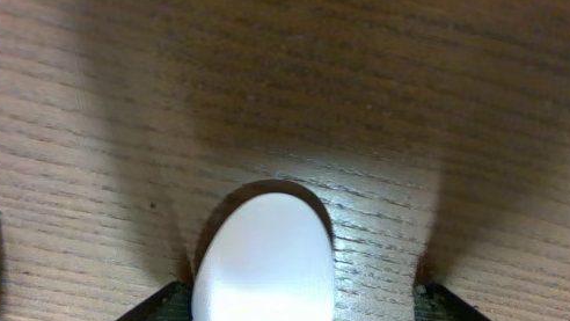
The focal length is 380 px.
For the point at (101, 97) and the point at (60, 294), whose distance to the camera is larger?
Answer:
point at (60, 294)
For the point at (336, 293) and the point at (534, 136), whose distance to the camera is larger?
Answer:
point at (336, 293)
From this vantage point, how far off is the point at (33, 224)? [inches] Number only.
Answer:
3.5
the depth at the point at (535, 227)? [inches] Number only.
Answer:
3.3
